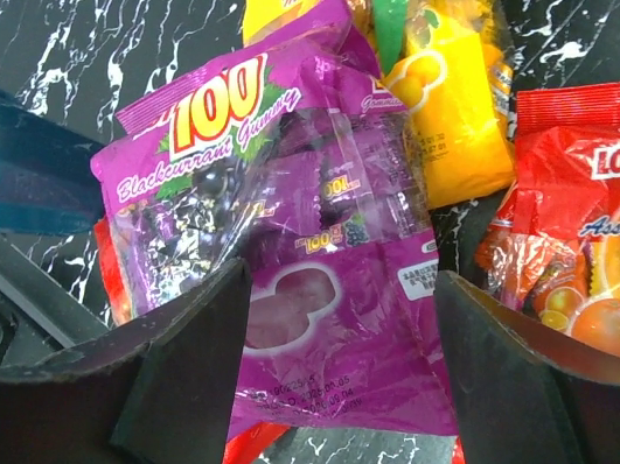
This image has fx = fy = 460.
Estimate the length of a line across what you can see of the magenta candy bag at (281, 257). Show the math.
Actual size ≈ 14.9 cm
Edges: (226, 56), (327, 426)
Apparent size = √((327 − 226)² + (426 − 56)²) = 384 px
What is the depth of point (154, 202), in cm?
18.1
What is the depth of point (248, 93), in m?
0.17
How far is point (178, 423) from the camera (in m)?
0.09
